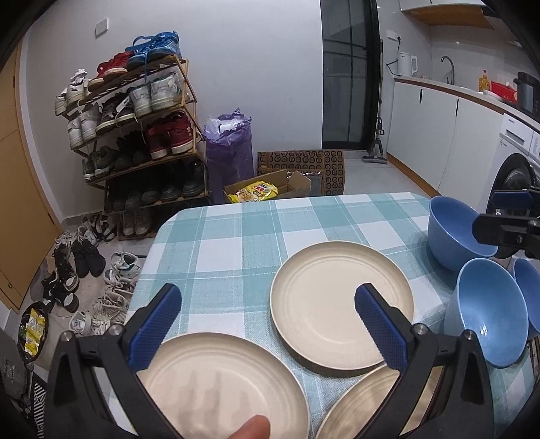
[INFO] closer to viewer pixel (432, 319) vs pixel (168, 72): pixel (432, 319)
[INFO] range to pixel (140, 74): 22.5 inches
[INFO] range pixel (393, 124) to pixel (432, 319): 77.8 inches
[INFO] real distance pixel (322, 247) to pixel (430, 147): 61.6 inches
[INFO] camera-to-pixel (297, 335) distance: 8.8 inches
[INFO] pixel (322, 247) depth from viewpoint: 12.3 inches
